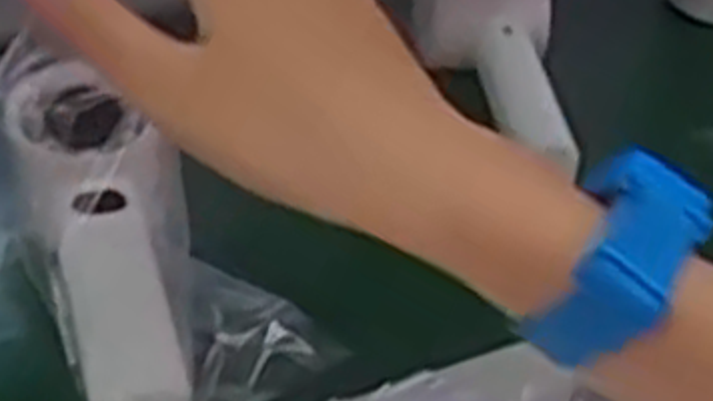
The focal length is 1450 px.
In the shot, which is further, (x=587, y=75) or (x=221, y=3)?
(x=587, y=75)

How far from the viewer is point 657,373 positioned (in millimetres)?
351

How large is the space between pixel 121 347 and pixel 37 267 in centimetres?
5.4

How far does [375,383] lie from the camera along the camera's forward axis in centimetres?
50.1

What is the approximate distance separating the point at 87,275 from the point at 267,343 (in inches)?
2.67

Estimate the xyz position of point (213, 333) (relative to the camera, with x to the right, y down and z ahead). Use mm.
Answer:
(-50, 47, 506)

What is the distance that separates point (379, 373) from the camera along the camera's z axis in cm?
50.8

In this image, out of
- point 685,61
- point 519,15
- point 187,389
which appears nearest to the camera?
point 187,389

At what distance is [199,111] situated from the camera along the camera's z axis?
1.189 feet

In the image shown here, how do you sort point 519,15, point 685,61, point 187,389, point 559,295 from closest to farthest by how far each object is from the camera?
point 559,295 → point 187,389 → point 519,15 → point 685,61

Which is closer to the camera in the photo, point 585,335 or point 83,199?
point 585,335

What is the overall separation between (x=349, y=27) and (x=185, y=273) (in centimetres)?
16.4

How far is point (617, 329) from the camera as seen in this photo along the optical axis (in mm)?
347

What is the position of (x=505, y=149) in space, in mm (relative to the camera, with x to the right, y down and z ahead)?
(37, -13, 359)

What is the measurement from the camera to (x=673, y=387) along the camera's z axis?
35.3 centimetres

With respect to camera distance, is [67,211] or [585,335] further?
[67,211]

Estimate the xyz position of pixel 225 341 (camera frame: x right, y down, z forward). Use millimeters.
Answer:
(-46, 49, 502)

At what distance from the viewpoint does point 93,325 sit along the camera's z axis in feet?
1.609

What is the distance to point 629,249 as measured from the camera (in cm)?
33.9

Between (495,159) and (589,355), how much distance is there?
54 millimetres

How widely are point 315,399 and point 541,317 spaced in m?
0.154

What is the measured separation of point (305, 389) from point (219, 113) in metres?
0.165

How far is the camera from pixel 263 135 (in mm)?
358
